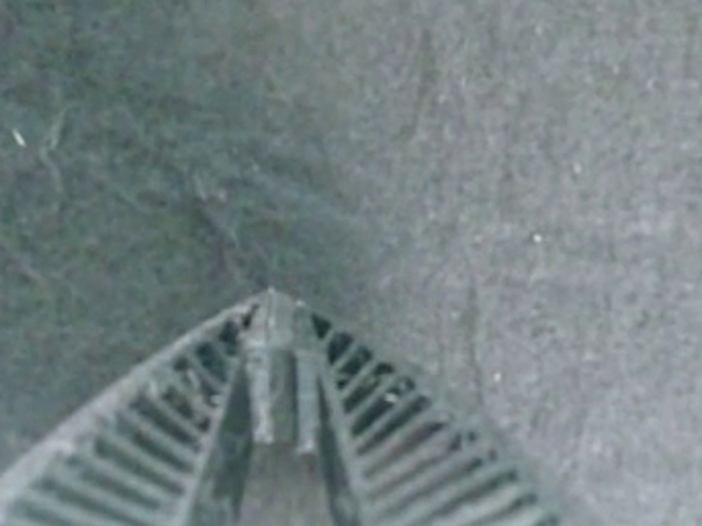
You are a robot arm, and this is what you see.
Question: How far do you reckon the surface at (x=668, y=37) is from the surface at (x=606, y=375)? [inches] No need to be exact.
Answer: 2 inches

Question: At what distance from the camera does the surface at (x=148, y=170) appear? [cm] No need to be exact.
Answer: 14 centimeters

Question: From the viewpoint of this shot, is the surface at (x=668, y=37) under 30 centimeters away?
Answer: Yes

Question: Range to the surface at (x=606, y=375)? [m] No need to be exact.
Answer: 0.14 meters

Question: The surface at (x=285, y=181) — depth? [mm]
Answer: 143 millimeters

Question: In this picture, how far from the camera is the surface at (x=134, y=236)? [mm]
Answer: 144 millimeters

